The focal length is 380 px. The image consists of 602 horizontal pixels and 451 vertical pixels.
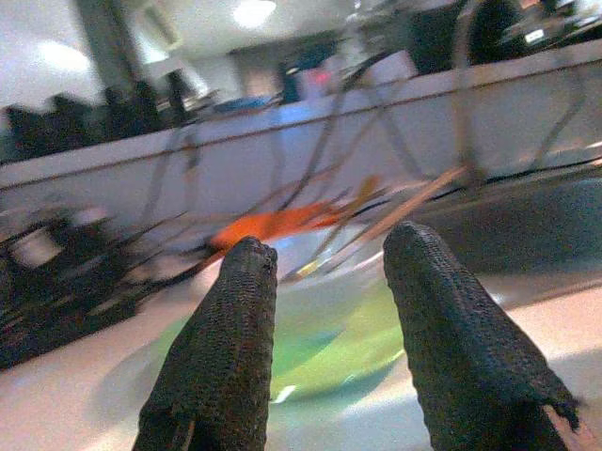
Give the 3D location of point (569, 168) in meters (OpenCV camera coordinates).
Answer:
(0.526, -0.112, 0.749)

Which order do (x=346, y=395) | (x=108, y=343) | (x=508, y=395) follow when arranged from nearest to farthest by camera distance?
(x=508, y=395)
(x=346, y=395)
(x=108, y=343)

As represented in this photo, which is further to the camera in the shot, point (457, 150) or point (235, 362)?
point (457, 150)

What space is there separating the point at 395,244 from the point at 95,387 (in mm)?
315

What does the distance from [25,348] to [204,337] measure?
434 millimetres

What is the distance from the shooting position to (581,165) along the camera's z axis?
74.8cm

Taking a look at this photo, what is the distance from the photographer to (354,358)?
0.241 meters

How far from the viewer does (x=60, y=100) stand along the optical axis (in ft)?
2.210

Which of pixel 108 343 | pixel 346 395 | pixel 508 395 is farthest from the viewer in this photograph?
pixel 108 343

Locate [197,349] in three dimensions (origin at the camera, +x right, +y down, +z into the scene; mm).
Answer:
(-18, 21, 64)

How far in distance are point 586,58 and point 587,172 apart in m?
0.220

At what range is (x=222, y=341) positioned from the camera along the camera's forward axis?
6.4cm

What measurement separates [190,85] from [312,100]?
9.33 inches

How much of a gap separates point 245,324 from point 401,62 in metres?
0.694

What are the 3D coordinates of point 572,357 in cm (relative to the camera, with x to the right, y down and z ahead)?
(16.6, 8.2, 23.4)

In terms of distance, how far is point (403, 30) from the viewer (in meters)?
0.810

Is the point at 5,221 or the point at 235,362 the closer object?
the point at 235,362

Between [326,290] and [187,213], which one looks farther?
[187,213]

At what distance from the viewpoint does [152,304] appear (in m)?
0.487

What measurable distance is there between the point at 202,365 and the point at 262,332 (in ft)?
0.050

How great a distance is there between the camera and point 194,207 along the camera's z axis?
2.245ft

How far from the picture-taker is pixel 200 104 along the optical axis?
2.287ft

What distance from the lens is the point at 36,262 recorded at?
0.536 m
